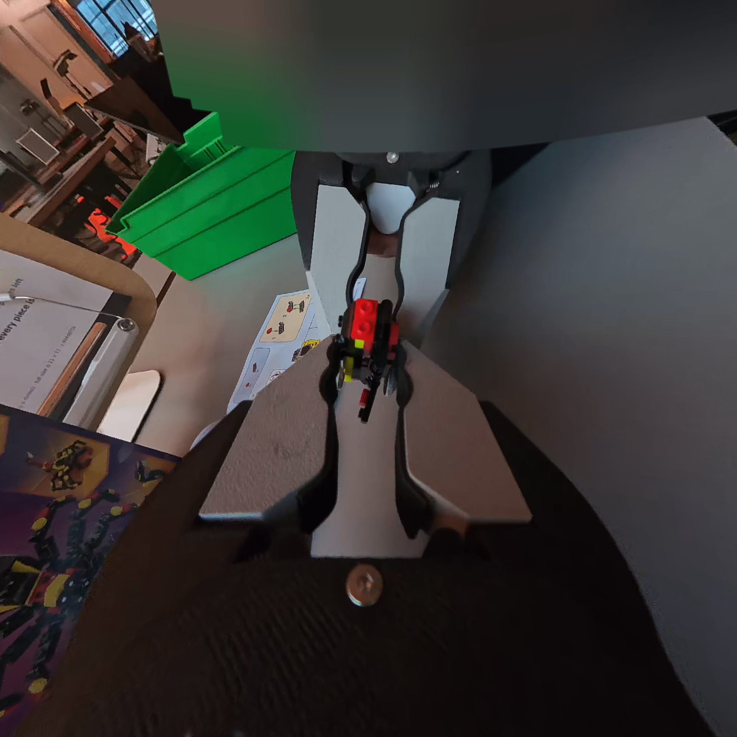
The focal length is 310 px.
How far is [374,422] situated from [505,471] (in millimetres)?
131

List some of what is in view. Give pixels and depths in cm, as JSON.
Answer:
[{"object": "instruction sheet", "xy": [275, 339], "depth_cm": 28.5}]

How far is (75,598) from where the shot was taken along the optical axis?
0.17 m

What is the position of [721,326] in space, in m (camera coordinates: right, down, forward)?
(0.164, -0.020, 0.144)

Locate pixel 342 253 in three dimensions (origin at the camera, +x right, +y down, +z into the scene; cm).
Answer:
(-1.3, -5.7, 15.3)

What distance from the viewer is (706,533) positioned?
115 millimetres

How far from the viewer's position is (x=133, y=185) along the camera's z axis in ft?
13.27

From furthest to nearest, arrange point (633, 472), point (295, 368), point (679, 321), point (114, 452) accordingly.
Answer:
point (114, 452), point (679, 321), point (633, 472), point (295, 368)

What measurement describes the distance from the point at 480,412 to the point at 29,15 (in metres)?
8.00

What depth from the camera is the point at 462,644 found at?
0.04 meters

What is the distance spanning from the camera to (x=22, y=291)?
251 mm

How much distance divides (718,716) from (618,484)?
68mm

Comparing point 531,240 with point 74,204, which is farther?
point 74,204

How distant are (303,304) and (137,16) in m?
7.45

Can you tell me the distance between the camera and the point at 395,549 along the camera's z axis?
0.517 ft

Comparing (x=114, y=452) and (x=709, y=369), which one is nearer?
(x=709, y=369)

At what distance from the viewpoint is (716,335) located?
0.470 feet

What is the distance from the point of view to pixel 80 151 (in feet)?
11.23
